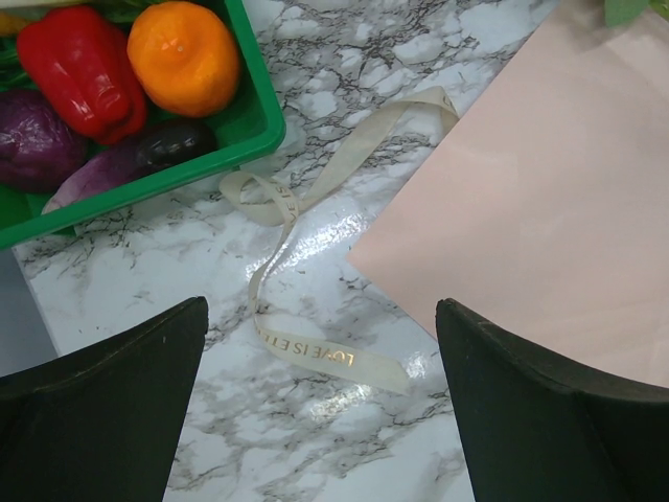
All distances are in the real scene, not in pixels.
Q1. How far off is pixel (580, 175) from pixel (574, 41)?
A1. I'd say 11 cm.

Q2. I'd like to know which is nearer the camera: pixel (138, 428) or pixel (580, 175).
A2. Pixel (138, 428), by the look of it.

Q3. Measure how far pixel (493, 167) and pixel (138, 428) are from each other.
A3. My estimate is 31 cm.

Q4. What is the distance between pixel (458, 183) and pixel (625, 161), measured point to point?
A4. About 13 cm.

